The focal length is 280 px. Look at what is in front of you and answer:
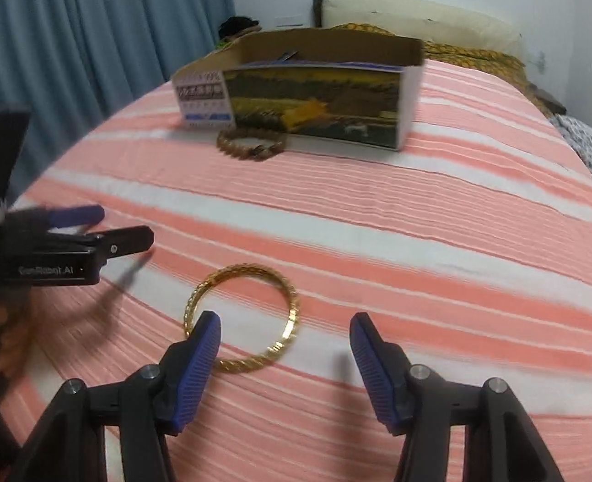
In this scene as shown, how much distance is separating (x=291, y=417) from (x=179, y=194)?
0.21m

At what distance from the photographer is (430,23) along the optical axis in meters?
1.45

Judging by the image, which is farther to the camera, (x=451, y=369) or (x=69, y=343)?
(x=69, y=343)

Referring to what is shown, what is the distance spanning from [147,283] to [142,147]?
24.2 centimetres

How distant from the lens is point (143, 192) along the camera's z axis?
0.25 meters

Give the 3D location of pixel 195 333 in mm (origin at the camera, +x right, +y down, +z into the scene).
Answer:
(-39, 36, 100)

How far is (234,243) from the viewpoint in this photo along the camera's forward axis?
0.19m

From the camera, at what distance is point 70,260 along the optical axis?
0.368ft

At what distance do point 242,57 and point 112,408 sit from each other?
50.3 centimetres

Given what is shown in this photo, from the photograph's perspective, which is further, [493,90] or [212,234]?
[493,90]

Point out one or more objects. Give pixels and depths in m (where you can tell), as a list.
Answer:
- patterned cover (463, 48): 1.465 m
- gold bangle (243, 319)

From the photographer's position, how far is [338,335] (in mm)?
141

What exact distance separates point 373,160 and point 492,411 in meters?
0.23

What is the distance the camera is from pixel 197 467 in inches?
3.76

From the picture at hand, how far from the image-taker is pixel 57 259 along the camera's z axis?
0.11m

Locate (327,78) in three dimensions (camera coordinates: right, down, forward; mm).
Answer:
(30, -148, 226)

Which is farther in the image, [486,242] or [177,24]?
[177,24]

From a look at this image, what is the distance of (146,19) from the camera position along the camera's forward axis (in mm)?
1129
